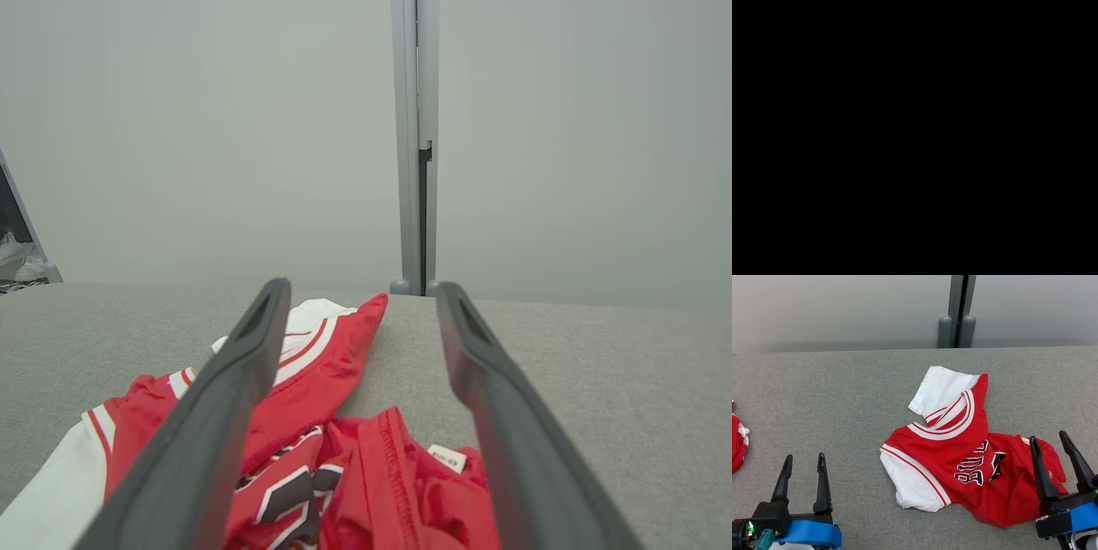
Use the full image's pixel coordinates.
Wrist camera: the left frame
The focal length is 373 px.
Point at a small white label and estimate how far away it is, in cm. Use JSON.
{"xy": [448, 456], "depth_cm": 20.4}
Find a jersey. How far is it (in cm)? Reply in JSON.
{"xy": [340, 359], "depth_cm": 26.6}
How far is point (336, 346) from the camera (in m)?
0.27
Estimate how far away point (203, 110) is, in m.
0.68
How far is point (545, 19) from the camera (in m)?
0.49
